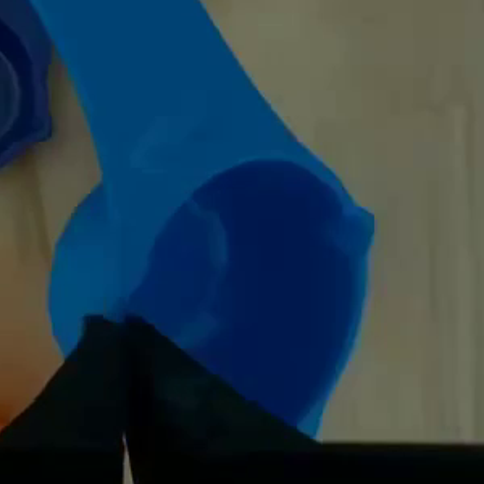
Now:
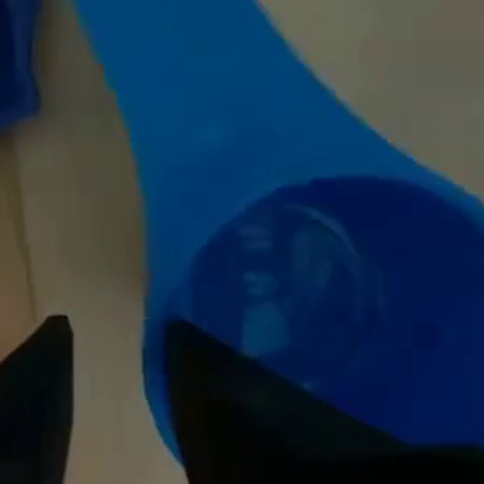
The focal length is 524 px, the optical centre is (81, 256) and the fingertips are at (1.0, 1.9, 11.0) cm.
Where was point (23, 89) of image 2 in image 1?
[40, 120]
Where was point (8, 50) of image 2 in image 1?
[29, 91]
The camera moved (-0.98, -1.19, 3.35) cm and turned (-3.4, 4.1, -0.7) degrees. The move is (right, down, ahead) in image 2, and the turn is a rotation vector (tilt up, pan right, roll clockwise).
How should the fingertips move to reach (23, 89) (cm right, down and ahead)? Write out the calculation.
In image 1: (40, 120)
Lens distortion: small
Corrected for the turn = (40, 120) rotated by (3.4, -4.1, 0.7) degrees = (3, 84)
Shift in x = 3 - 23 = -20 px
Pixels from centre = 3 - 81 = -78 px
Depth = (focal length · move right - pixels from centre · move ahead) / shift = (524 · (-0.98) - (-78) · 3.35) / (-20) = (-513.52 - (-261.3)) / (-20) = -252.22 / (-20) = 12.6 cm
Right of the camera = (x - centre x) · depth / focal length = (23 - 81) · 12.6 / 524 = -1.4 cm
Down from the camera = (y - centre y) · depth / focal length = (89 - 256) · 12.6 / 524 = -4.0 cm
Offset = (right, down, depth) - fingertips = (-1.4, -4.0, 12.6) - (1.0, 1.9, 11.0) = (-2.4, -5.9, 1.6) cm
Would closing now pinch that exact spot? no
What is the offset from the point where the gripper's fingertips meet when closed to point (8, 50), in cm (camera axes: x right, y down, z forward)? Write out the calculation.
In image 1: (29, 91)
Lens distortion: small
Corrected for the turn = (29, 91) rotated by (3.4, -4.1, 0.7) degrees = (-8, 53)
Shift in x = -8 - 8 = -16 px
Pixels from centre = -8 - 81 = -89 px
Depth = (focal length · move right - pixels from centre · move ahead) / shift = (524 · (-0.98) - (-89) · 3.35) / (-16) = (-513.52 - (-298.15)) / (-16) = -215.37 / (-16) = 13.5 cm
Right of the camera = (x - centre x) · depth / focal length = (8 - 81) · 13.5 / 524 = -1.9 cm
Down from the camera = (y - centre y) · depth / focal length = (50 - 256) · 13.5 / 524 = -5.3 cm
Offset = (right, down, depth) - fingertips = (-1.9, -5.3, 13.5) - (1.0, 1.9, 11.0) = (-2.9, -7.2, 2.5) cm
Would closing now pinch that exact spot? no
